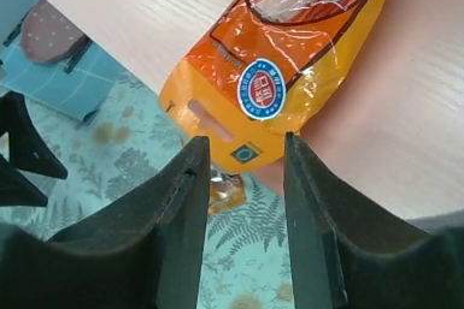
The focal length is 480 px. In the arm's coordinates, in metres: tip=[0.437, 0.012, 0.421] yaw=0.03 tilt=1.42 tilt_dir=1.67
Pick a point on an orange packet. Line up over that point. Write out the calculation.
Orange packet: pixel (265, 69)
Where the gripper would land: (300, 191)
Gap right in the image ≈ -0.003 m
Gap up in the image ≈ 0.043 m
Image right, in the arm's axes = (cos(yaw), sin(yaw)) = (cos(0.03), sin(0.03)) = (1.000, 0.030)
Image up, in the arm's axes = (-sin(yaw), cos(yaw)) = (-0.030, 1.000)
Move = gap right × image right + gap up × image up = -0.003 × (1.000, 0.030) + 0.043 × (-0.030, 1.000) = (-0.004, 0.043) m
New position = tip + move = (0.437, 0.012) + (-0.004, 0.043) = (0.433, 0.055) m
Length of the move = √((-0.004)² + 0.043²) = 0.043 m
Lined up to begin with (within 0.02 m)? 0.043 ≥ 0.02, so no
